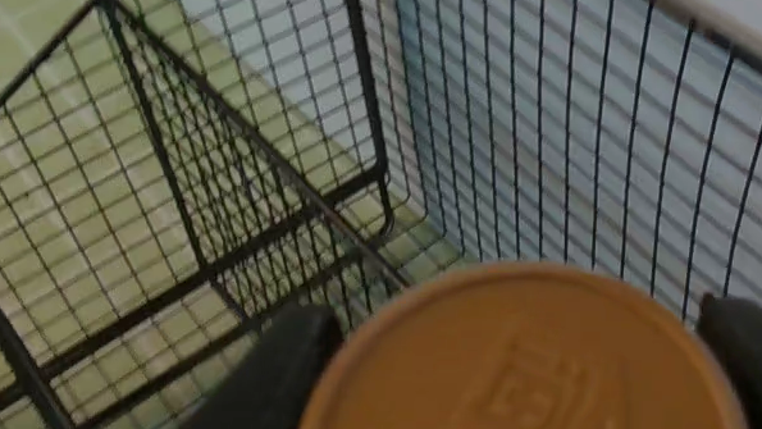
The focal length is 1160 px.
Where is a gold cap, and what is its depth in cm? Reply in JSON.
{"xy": [521, 404], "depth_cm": 9.3}
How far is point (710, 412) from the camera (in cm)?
9.2
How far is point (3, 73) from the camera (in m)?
0.65
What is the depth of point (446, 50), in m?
0.43
